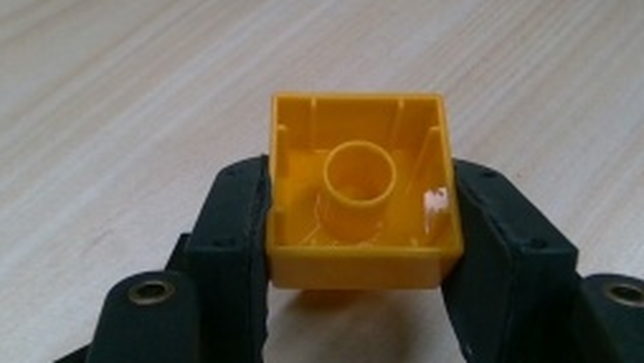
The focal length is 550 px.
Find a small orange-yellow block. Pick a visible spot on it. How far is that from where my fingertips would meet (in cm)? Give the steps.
Where the fingertips would meet: pixel (356, 214), depth: about 11.4 cm
Small orange-yellow block: pixel (363, 232), depth: about 9.7 cm
Forward = object depth - fingertip depth = 9.7 - 11.4 = -1.7 cm
Right of the fingertips: about 0.0 cm
Down from the fingertips: about 0.2 cm
Total distance = sqrt(forward^2 + right^2 + down^2) = sqrt((-1.7)^2 + 0.0^2 + 0.2^2) = 1.7 cm
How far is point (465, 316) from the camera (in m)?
0.087
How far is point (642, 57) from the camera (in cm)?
15.7
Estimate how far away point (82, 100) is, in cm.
14.8
